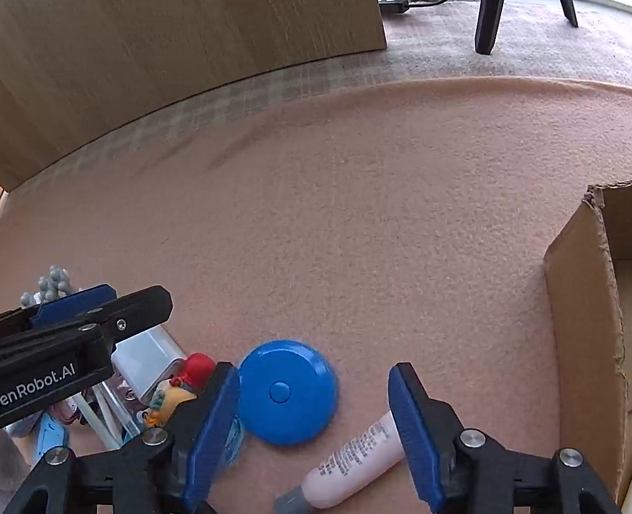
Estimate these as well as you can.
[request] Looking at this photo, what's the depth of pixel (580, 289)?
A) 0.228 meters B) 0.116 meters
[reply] B
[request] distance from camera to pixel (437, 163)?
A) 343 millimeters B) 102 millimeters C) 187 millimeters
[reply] C
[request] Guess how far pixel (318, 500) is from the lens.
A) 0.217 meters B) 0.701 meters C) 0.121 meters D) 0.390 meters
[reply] C
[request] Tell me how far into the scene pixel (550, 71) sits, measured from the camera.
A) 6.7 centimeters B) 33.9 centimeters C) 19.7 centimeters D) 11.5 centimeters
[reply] C
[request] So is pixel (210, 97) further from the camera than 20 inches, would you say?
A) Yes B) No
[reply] B
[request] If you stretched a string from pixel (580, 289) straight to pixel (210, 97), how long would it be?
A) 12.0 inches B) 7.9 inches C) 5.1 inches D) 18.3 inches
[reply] A
